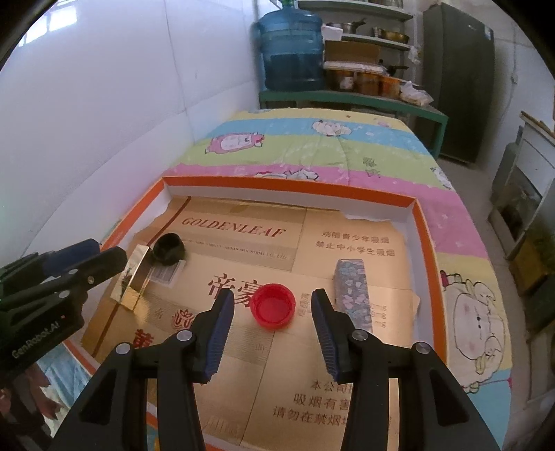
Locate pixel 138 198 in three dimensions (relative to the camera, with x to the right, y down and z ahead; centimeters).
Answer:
(-22.9, -4.7, 30.0)

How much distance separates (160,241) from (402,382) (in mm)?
206

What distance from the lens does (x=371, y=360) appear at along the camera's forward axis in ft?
0.19

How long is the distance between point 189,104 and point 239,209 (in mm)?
335

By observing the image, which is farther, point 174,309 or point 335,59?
point 335,59

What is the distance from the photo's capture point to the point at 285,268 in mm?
169

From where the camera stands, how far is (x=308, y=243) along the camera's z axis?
0.19 m

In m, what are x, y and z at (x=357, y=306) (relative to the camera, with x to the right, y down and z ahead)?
(0.051, 0.051, 0.123)

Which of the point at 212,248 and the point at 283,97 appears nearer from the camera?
the point at 212,248

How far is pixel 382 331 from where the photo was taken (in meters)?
0.12

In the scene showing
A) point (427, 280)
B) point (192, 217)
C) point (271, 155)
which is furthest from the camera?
point (271, 155)

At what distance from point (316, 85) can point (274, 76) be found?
18.0 centimetres

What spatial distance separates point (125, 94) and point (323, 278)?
1.238 ft

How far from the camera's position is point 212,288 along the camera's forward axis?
0.16 metres

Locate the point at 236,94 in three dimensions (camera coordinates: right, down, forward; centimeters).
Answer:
(-12.8, -42.2, 59.3)

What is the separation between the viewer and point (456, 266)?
0.515 ft

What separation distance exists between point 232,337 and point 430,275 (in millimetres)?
153

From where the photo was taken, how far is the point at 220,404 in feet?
0.32

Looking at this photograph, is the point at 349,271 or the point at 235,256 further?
the point at 235,256

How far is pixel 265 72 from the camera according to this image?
30.37 inches

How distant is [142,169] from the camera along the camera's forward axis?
0.997ft

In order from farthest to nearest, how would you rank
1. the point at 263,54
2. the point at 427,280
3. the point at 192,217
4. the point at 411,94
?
1. the point at 263,54
2. the point at 411,94
3. the point at 192,217
4. the point at 427,280

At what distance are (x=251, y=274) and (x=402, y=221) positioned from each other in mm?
155
